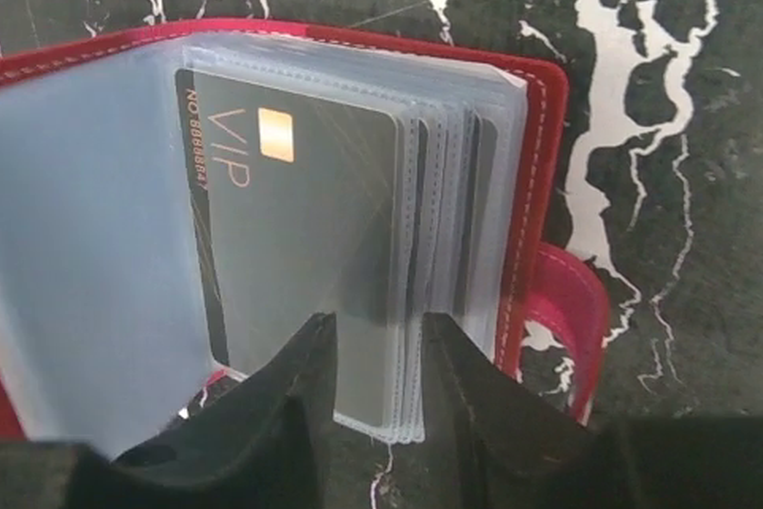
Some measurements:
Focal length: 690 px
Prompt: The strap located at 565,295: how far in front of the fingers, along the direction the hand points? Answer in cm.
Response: Approximately 0.7 cm.

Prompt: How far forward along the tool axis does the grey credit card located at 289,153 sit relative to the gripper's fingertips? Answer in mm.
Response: Something like 25 mm.

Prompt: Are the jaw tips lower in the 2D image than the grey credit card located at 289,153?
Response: Yes.

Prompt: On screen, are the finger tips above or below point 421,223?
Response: The finger tips appear below point 421,223 in the image.

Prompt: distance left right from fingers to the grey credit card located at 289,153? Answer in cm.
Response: That's 1.2 cm to the left.

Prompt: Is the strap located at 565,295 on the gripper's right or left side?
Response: I'd say right.

